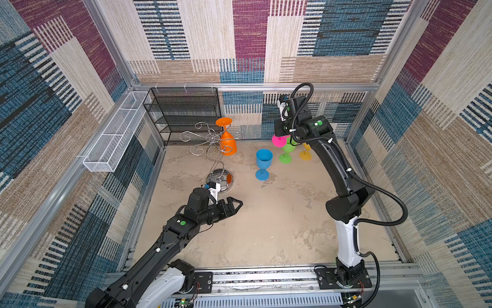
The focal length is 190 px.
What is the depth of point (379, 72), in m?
0.95
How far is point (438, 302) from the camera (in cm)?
71.0
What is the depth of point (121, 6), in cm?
71.9
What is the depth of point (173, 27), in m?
0.78
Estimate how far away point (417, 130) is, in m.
0.77
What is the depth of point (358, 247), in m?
0.62
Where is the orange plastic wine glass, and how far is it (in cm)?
(228, 145), 93.6 cm
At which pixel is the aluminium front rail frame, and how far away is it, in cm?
(290, 288), 73.7 cm
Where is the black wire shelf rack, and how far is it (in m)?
(180, 116), 1.122 m
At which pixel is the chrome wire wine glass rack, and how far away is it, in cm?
(213, 140), 79.7 cm
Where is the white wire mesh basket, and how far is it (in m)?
(107, 153), 0.718 m
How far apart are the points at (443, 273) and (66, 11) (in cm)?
153.5
